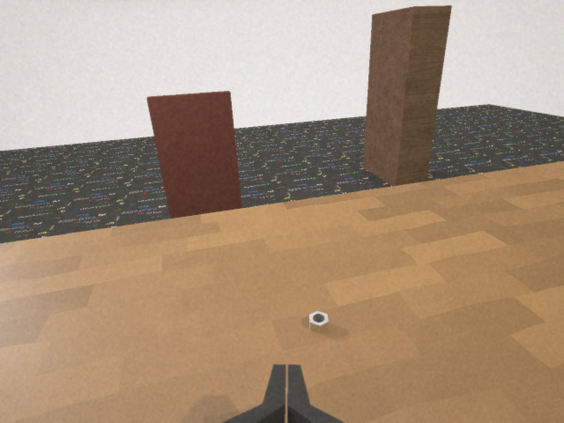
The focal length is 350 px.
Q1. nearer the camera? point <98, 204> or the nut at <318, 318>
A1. the nut at <318, 318>

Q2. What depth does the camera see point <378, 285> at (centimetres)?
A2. 21.3 centimetres

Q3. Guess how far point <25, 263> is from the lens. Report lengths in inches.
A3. 10.0 inches

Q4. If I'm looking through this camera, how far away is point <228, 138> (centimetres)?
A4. 173.0 centimetres

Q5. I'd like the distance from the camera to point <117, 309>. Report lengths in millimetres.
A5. 203 millimetres

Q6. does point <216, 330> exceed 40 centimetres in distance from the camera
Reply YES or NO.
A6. NO

